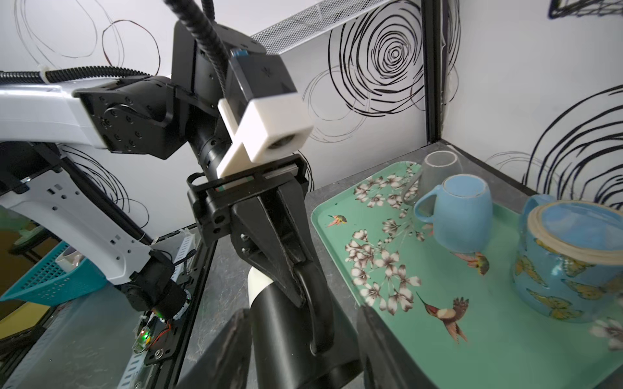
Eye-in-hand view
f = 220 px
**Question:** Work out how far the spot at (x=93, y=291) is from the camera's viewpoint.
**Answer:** approx. 66.3 cm

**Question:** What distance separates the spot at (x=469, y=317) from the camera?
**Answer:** approx. 30.0 cm

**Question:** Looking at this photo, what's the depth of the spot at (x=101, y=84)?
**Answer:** approx. 19.7 cm

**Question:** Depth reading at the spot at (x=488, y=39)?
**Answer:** approx. 45.3 cm

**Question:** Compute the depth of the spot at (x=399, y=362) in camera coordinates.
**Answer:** approx. 6.2 cm

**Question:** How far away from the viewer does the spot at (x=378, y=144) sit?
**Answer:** approx. 69.0 cm

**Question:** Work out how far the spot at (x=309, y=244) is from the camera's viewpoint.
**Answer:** approx. 16.2 cm

